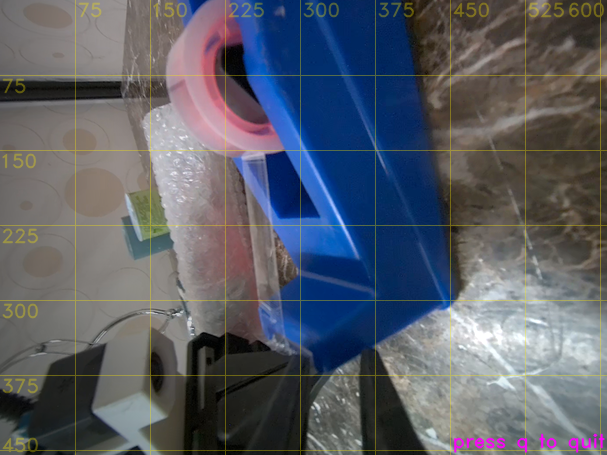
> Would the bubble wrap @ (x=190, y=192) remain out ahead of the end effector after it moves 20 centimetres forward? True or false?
False.
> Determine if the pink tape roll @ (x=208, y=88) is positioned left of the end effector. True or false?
True.
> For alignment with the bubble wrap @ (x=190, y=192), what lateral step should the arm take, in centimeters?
12.0 centimetres to the left.
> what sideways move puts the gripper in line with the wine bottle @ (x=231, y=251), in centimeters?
9.1 centimetres to the left.
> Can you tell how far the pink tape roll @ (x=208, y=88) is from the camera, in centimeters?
8.7 centimetres.
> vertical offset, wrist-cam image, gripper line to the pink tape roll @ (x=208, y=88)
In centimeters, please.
7.6 centimetres up.
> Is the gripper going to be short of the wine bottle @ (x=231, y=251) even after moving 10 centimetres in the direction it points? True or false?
True.
